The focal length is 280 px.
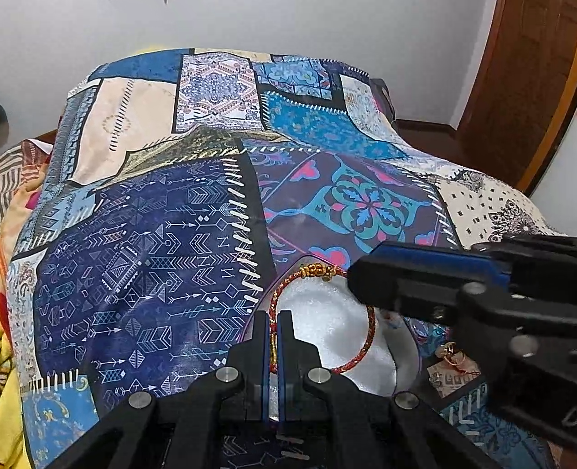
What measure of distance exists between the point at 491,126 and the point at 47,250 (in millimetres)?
2305

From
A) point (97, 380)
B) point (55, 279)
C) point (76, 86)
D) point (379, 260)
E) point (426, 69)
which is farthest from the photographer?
point (426, 69)

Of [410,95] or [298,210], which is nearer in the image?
[298,210]

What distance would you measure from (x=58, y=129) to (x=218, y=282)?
19.16 inches

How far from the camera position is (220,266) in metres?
0.189

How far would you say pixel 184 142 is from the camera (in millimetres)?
363

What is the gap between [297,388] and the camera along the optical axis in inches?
2.97

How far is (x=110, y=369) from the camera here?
0.134m

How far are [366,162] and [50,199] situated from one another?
0.385 metres

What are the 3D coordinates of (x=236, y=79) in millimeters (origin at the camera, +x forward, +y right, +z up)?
(550, -112, 346)

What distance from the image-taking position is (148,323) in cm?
15.4

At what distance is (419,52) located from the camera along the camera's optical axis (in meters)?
1.389

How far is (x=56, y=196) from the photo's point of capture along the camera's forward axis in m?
0.260

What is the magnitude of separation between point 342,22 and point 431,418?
163.1 centimetres

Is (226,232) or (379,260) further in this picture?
(226,232)

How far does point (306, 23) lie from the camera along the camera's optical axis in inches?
44.26

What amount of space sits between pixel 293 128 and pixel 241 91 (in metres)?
0.146

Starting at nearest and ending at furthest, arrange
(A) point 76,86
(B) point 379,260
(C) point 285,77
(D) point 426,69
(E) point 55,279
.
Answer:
(B) point 379,260 → (E) point 55,279 → (A) point 76,86 → (C) point 285,77 → (D) point 426,69

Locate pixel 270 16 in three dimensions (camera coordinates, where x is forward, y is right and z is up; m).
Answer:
(1.052, -0.071, 1.057)

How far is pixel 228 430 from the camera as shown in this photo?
64 millimetres

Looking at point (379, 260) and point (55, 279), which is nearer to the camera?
point (379, 260)

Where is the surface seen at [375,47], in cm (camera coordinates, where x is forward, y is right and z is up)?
(131.5, 51.8, 109.3)

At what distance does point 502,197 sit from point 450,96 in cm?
200.8
